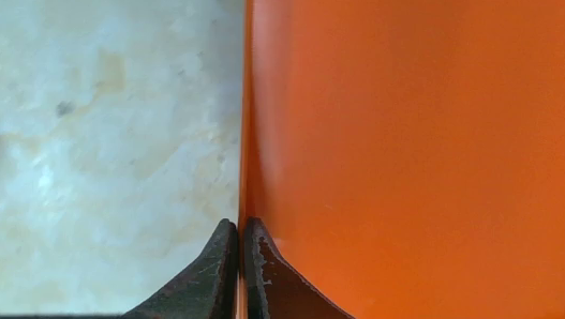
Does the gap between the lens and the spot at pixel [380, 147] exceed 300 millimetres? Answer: No.
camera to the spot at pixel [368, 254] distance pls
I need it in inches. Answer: 7.8 inches or so.
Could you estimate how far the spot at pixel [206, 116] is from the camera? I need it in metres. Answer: It's 0.203 metres away.
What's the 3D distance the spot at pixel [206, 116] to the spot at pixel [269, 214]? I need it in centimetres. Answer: Roughly 5.4 centimetres in a straight line.
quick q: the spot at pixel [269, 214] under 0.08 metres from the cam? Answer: No.
